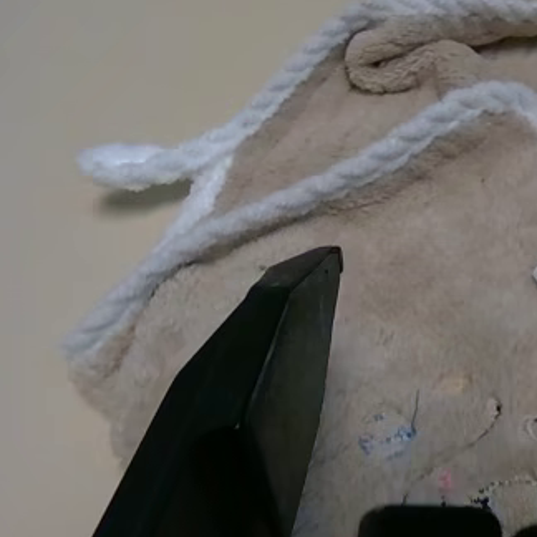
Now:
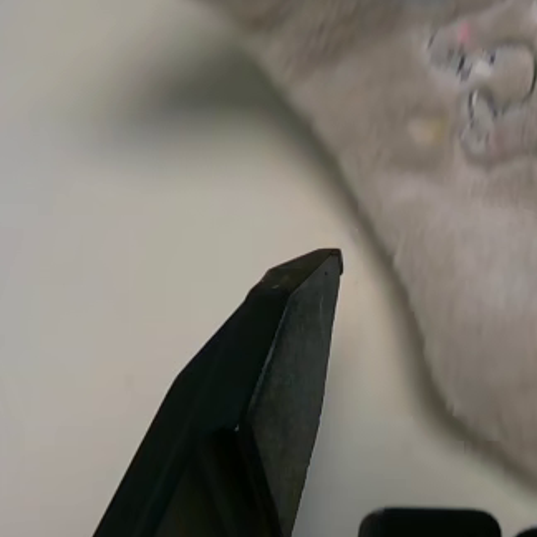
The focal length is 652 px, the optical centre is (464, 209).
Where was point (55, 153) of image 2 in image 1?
[65, 138]
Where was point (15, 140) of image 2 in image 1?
[29, 132]
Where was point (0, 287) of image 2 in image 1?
[35, 243]
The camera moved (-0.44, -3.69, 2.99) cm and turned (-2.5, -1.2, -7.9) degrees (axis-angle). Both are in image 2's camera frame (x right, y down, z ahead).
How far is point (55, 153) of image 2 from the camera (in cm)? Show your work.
In image 1: (65, 138)
Lens distortion: too large to triangulate
Depth: about 20.0 cm
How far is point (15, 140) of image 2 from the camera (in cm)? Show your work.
In image 1: (29, 132)
Lens distortion: too large to triangulate
Depth: about 20.3 cm
